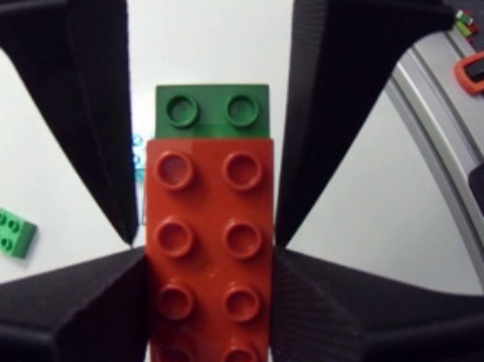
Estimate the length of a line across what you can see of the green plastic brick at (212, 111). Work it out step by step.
Real size ~ 3.0 cm
Edge pixels: (156, 111), (267, 111)
Apparent size = 267 - 156 = 111 px
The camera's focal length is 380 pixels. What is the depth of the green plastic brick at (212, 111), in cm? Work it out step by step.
Depth = focal length * real size / apparent size = 380 * 3.0 / 111 = 10.3 cm
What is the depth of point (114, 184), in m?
0.101
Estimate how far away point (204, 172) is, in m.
0.089
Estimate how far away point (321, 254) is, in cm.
24.7
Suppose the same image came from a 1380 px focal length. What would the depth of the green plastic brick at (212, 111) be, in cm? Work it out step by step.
Depth = focal length * real size / apparent size = 1380 * 3.0 / 111 = 37.3 cm
